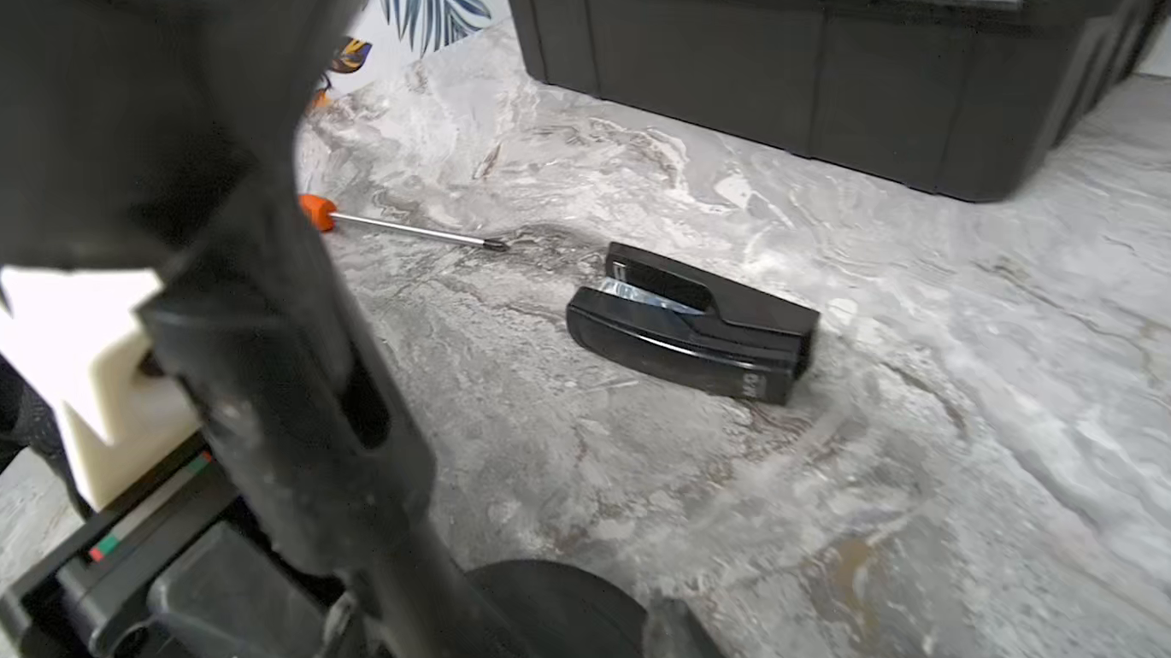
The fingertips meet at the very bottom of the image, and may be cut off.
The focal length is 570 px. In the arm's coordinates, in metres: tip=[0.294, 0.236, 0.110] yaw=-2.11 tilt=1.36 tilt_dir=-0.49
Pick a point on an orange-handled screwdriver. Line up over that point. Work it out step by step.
Orange-handled screwdriver: pixel (410, 231)
Going straight down, the gripper lands at: (516, 635)
Error right in the picture ≈ -0.096 m
Error up in the picture ≈ 0.300 m
Picture right, in the arm's axes = (cos(yaw), sin(yaw)) = (cos(-2.11), sin(-2.11)) = (-0.513, -0.858)
Picture up, in the arm's axes = (-sin(yaw), cos(yaw)) = (0.858, -0.513)
Move = error right × picture right + error up × picture up = -0.096 × (-0.513, -0.858) + 0.300 × (0.858, -0.513) = (0.307, -0.072) m
Goal = tip + move = (0.294, 0.236) + (0.307, -0.072) = (0.601, 0.164) m
Distance to move = √(0.307² + (-0.072)²) = 0.315 m
Lined up to begin with (within 0.02 m)? 0.315 ≥ 0.02, so no
